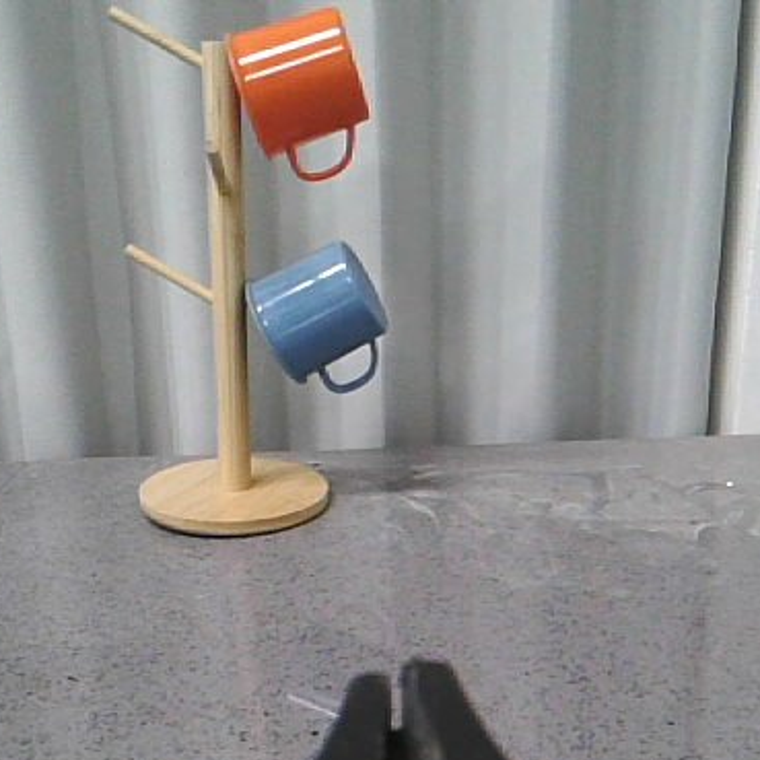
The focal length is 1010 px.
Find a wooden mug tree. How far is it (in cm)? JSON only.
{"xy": [239, 493], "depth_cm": 65.1}
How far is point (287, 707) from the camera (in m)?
0.424
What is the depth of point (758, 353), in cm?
79.5
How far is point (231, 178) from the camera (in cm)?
57.5
